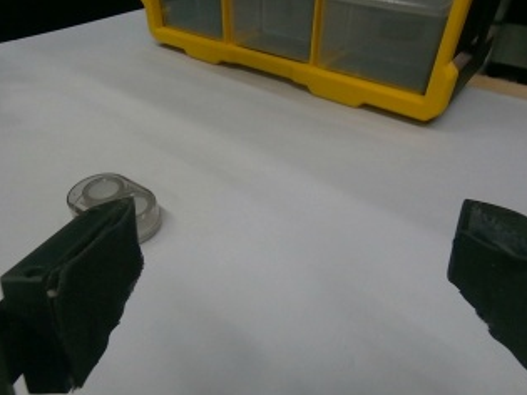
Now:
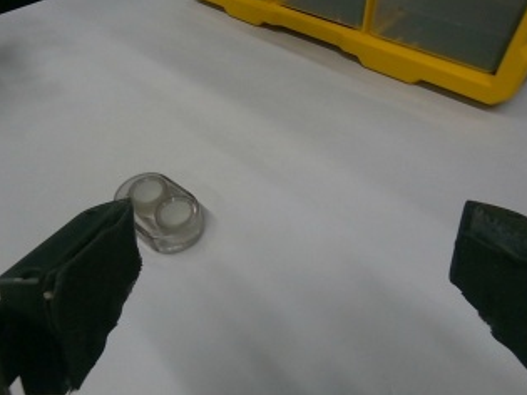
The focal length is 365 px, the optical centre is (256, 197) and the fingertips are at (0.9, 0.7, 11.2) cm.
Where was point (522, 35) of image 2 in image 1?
[442, 58]
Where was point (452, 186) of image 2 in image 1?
[401, 188]
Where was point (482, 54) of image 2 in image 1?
[413, 81]
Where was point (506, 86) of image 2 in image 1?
[435, 102]
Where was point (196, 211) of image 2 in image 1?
[154, 207]
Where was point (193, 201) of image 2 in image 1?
[151, 197]
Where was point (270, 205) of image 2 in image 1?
[229, 203]
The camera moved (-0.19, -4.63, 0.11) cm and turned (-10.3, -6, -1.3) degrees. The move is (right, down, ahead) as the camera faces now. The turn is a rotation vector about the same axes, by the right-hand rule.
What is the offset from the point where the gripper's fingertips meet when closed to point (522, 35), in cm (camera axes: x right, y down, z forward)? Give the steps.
Same point in image 1: (442, 58)
Lens distortion: small
Corrected for the turn = (442, 58) rotated by (10.3, 6, 1.3) degrees = (519, -31)
Parallax in y = -31 - 35 = -66 px
Pixels from centre = -31 - 197 = -228 px
Depth = (focal length × move down - pixels from centre × move ahead) / parallax = (365 × (-4.63) - (-228) × 0.11) / (-66) = (-1689.95 - (-25.08)) / (-66) = -1664.87 / (-66) = 25.2 cm
Right of the camera ≈ 18.6 cm
Down from the camera ≈ -11.3 cm
Offset = (right, down, depth) - fingertips = (18.6, -11.3, 25.2) - (0.9, 0.7, 11.2) = (17.7, -12.0, 14.0) cm
Would the fingertips close on that exact spot? no
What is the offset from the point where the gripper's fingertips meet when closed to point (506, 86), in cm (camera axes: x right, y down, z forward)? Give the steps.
Same point in image 1: (435, 102)
Lens distortion: small
Corrected for the turn = (435, 102) rotated by (10.3, 6, 1.3) degrees = (503, 24)
Parallax in y = 24 - 86 = -62 px
Pixels from centre = 24 - 197 = -173 px
Depth = (focal length × move down - pixels from centre × move ahead) / parallax = (365 × (-4.63) - (-173) × 0.11) / (-62) = (-1689.95 - (-19.03)) / (-62) = -1670.92 / (-62) = 27.0 cm
Right of the camera ≈ 18.7 cm
Down from the camera ≈ -8.3 cm
Offset = (right, down, depth) - fingertips = (18.7, -8.3, 27.0) - (0.9, 0.7, 11.2) = (17.8, -9.0, 15.8) cm
Would the fingertips close on that exact spot? no
